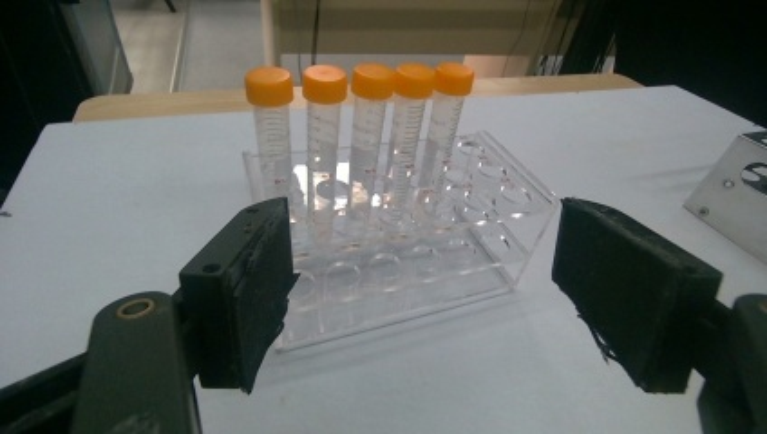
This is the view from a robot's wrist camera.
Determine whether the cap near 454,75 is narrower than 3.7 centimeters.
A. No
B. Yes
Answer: B
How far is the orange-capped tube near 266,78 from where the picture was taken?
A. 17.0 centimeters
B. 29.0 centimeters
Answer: A
